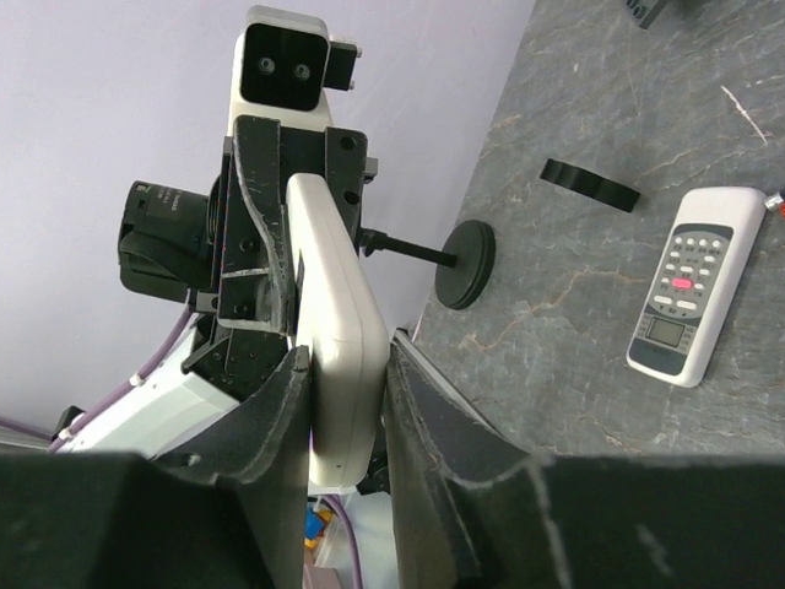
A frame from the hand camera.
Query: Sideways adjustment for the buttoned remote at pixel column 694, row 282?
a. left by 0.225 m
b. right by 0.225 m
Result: b
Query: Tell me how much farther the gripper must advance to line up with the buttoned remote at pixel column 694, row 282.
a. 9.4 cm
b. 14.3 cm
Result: b
